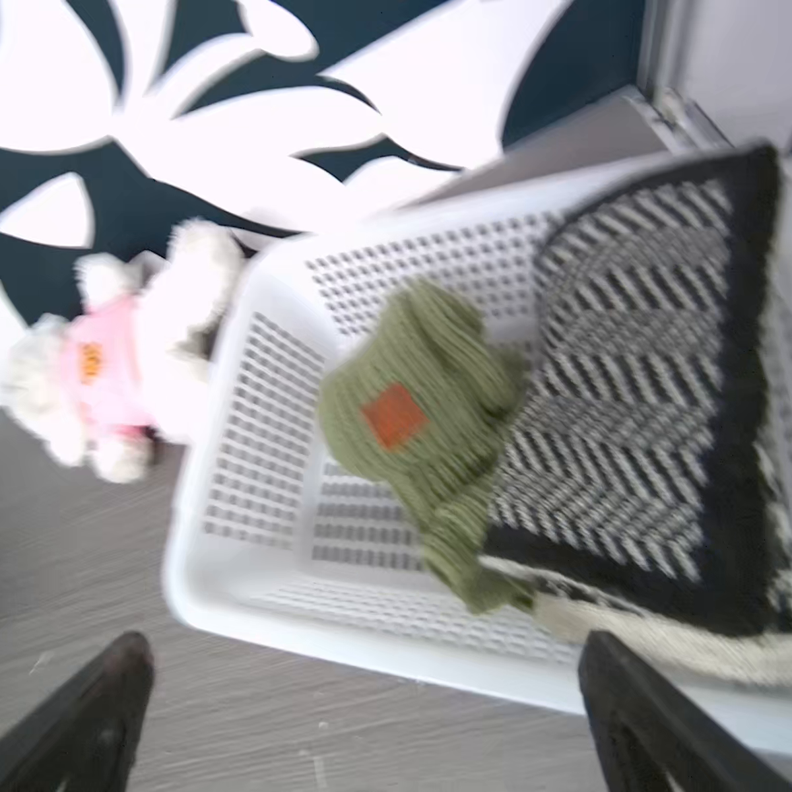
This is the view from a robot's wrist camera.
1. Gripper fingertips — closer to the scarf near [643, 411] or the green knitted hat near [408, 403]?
the scarf
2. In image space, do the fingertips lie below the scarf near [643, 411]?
yes
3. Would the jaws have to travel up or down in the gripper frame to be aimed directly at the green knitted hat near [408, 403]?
down
